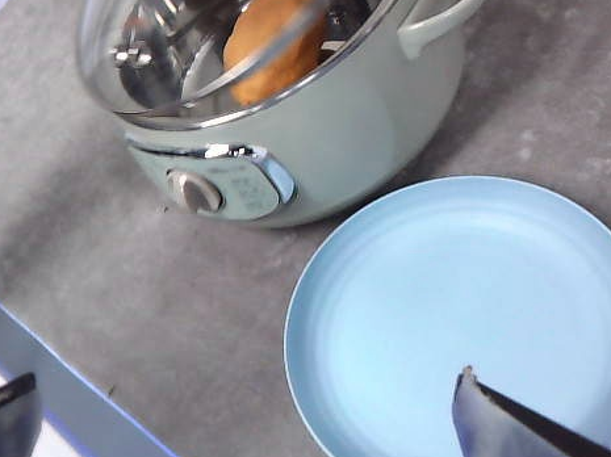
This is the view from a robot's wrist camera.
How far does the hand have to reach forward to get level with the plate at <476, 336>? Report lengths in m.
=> 0.197 m
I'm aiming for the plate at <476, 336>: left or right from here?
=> right
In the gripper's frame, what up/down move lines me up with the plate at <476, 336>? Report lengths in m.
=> down 0.088 m
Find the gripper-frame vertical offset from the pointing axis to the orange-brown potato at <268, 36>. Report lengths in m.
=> up 0.078 m
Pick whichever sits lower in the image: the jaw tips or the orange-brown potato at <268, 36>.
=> the jaw tips
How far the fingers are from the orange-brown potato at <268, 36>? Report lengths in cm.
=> 31.7 cm
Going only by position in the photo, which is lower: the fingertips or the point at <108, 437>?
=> the point at <108, 437>
